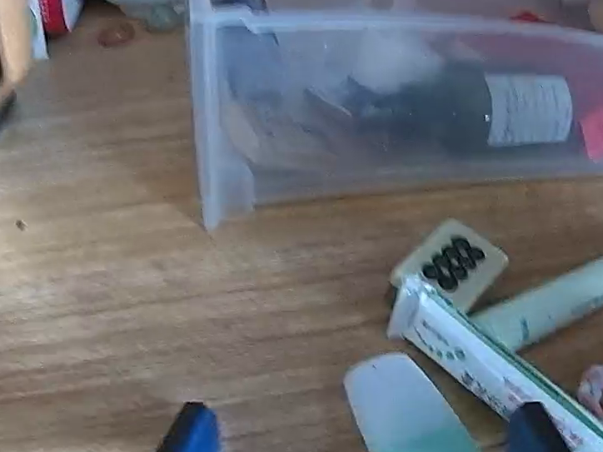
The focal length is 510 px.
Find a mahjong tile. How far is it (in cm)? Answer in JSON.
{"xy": [451, 261], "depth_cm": 15.5}
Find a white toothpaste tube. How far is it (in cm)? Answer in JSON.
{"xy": [495, 374], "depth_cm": 12.8}
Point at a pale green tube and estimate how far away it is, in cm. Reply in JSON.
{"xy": [579, 288], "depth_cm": 16.1}
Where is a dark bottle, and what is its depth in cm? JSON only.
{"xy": [495, 108], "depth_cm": 17.1}
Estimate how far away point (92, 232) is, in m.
0.16
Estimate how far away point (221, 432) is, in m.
0.13
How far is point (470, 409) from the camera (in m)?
0.14
